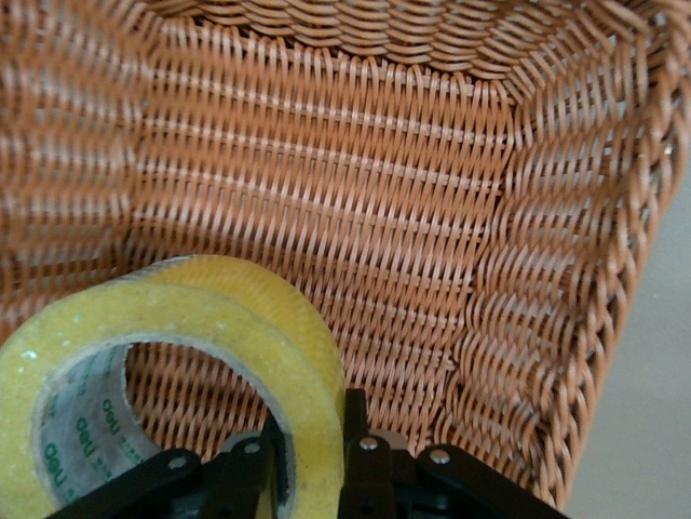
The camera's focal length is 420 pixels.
Is the distance from the camera to the surface at x=394, y=468 smaller than the distance from the camera to the surface at x=661, y=492? yep
distance from camera to the surface at x=100, y=233 in millimeters? Just the number. 190
Compared with the surface at x=573, y=378, is the surface at x=466, y=183 farther from the camera? yep
Depth of the surface at x=368, y=26 from the viewer in millimeters? Just the number. 173
distance from camera to the surface at x=146, y=194 in millimeters? Just the number. 200
Tell me how far it is between the surface at x=368, y=26 and the surface at x=100, y=233. Give it in millimeters. Just the number. 150
